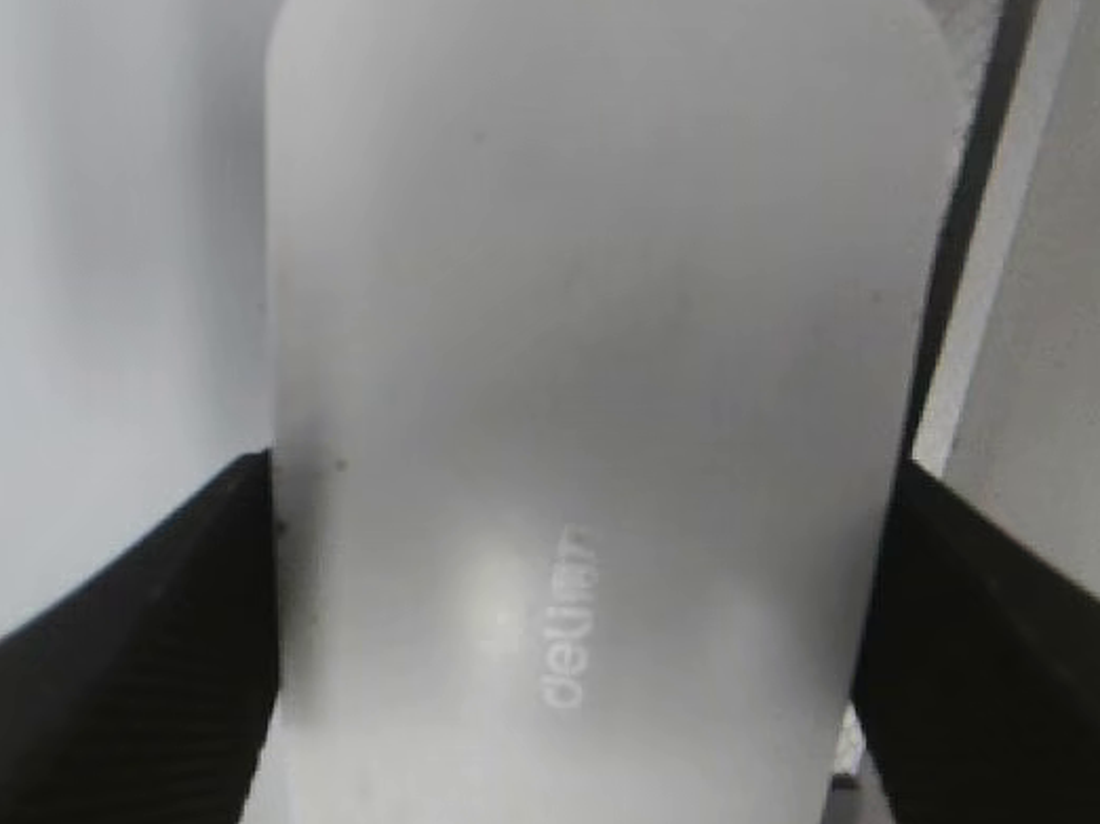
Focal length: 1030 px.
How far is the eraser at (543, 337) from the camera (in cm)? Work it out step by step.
Actual size ≈ 6.0 cm
Edges: (270, 337), (917, 337)
Size in the image = 917 − 270 = 647 px
Depth = focal length × actual size / size in the image = 1030 × 6.0 / 647 = 9.6 cm
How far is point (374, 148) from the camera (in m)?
0.090
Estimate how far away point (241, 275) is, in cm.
13.3
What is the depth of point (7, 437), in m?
0.143
